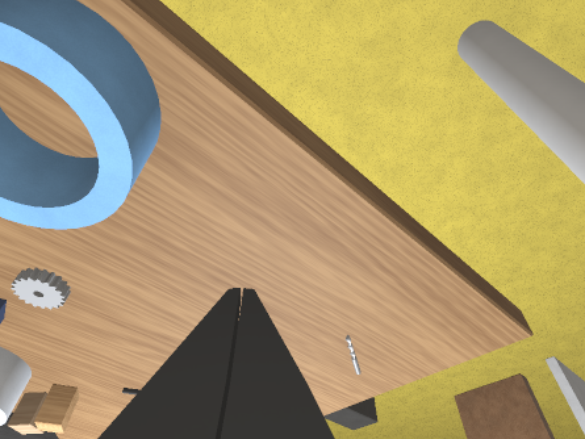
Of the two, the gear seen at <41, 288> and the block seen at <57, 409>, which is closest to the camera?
the gear

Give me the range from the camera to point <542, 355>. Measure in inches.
about 69.2 inches

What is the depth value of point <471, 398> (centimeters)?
about 197.4 centimeters

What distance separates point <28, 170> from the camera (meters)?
about 0.202 meters

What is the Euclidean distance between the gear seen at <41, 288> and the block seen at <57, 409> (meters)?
about 0.209 meters

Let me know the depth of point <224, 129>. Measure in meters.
about 0.211 meters

